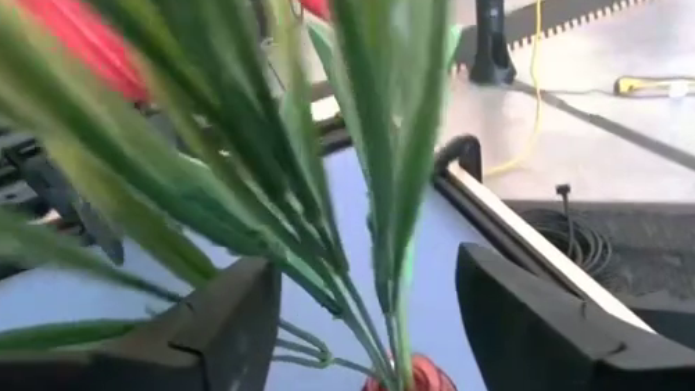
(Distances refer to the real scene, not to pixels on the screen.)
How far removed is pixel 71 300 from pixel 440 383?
0.47 m

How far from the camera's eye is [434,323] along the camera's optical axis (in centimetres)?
39.3

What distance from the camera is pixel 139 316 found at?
46.8cm

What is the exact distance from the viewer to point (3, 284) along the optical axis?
55.7 centimetres

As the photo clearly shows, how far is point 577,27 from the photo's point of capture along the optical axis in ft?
10.30

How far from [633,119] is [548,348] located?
2.48 metres

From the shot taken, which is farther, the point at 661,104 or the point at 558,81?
the point at 558,81

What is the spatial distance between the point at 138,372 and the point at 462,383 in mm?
346

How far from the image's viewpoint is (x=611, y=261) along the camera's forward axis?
0.74 metres

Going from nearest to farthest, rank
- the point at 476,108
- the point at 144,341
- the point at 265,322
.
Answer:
the point at 144,341, the point at 265,322, the point at 476,108

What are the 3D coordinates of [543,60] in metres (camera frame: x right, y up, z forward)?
(1.220, 0.846, 2.841)

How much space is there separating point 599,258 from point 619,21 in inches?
118.49

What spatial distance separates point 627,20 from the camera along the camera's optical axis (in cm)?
305.9

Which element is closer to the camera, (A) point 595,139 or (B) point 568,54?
(A) point 595,139

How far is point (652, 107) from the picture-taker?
2.19 meters

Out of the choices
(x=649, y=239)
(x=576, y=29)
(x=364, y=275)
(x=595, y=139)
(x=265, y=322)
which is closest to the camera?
(x=265, y=322)

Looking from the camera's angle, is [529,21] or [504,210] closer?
[504,210]

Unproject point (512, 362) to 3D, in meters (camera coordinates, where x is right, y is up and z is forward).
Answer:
(0.029, -0.030, 0.082)

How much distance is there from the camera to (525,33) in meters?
3.15

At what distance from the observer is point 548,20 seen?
129.50 inches

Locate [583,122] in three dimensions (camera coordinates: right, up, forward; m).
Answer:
(1.144, 0.354, 2.220)

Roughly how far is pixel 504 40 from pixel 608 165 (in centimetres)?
109.8

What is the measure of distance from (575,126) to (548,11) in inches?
65.95
